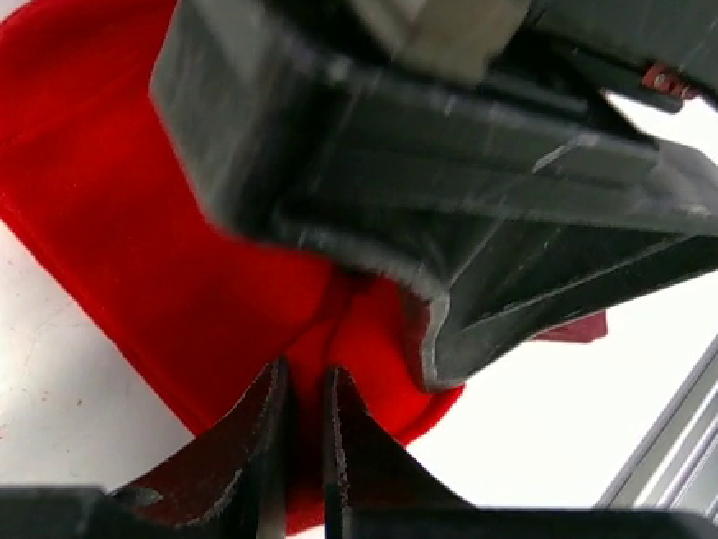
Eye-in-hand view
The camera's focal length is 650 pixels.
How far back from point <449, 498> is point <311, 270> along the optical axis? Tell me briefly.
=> The depth of point <311, 270> exceeds that of point <449, 498> by 8.3 cm.
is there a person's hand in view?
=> No, there's no hand visible in the photo.
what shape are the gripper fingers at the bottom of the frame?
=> They're roughly triangular, each sloping up to a narrow tip near the middle.
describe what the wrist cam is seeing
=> A bright red piece of fabric lies on a white surface, with the gripper's dark jaws over it at the bottom edge. A large dark gray or black mechanical part covers much of the upper right. A bit of darker red material shows behind that part, and a gray metallic-looking edge runs along the lower right.
